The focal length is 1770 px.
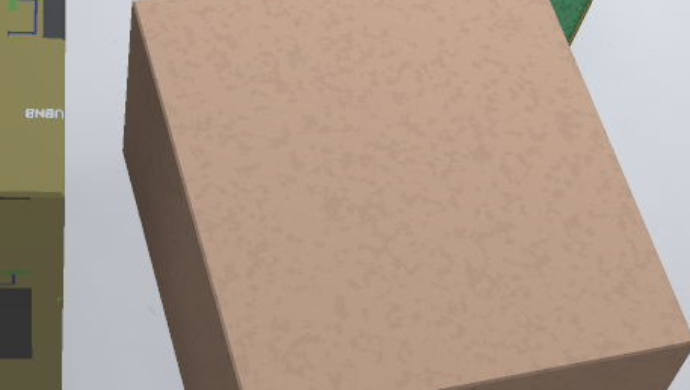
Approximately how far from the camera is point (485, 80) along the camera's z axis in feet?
1.997

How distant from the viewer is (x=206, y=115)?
1.913ft

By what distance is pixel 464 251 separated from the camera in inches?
22.33

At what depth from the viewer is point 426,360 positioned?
0.542 metres

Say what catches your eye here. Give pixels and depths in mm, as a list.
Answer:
- box (390, 244): 565 mm

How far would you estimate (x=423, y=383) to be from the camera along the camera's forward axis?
1.764 feet

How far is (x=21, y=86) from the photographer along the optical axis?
359 millimetres

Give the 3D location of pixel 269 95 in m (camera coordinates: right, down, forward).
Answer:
(-0.025, -0.033, 0.592)

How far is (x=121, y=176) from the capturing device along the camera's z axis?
0.673 m

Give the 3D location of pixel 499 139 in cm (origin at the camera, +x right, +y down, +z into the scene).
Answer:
(5.2, -1.9, 59.5)

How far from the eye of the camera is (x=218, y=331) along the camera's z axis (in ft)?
1.796
